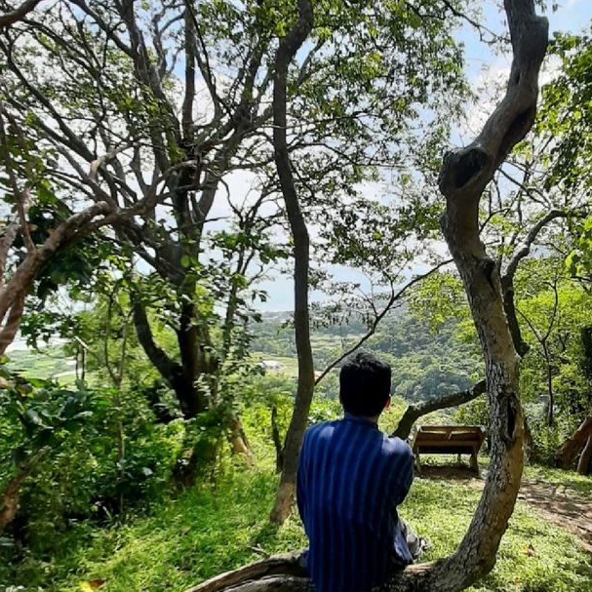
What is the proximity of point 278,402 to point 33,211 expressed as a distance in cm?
406

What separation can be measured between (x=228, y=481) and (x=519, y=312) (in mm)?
9302

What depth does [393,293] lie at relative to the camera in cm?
707

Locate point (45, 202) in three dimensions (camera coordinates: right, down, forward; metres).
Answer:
(-1.70, -0.63, 3.22)

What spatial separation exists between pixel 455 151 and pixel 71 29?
20.1ft

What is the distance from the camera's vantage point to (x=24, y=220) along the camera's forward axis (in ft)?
8.31

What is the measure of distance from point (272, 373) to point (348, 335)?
1.94 m

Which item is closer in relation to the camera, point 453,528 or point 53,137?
point 453,528

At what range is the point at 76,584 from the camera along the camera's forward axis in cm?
380

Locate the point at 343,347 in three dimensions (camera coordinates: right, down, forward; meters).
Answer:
(0.73, 0.79, 7.25)

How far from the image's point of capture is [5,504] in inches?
130

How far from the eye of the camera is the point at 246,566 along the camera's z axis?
2.14m

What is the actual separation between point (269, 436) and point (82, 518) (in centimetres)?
393

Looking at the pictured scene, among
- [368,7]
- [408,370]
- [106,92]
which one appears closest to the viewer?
[106,92]

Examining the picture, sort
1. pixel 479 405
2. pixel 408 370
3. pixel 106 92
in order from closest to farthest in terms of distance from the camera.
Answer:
pixel 106 92 < pixel 479 405 < pixel 408 370

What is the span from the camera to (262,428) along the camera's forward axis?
7.93 meters

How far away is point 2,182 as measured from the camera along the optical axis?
2.78 meters

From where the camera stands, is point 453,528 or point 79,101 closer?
point 453,528

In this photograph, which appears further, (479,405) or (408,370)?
(408,370)

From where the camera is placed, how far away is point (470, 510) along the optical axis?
5.50 metres

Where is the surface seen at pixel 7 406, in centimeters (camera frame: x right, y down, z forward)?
(-165, 63, 273)

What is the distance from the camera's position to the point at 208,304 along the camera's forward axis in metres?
5.43

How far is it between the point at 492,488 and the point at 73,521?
4.16 m
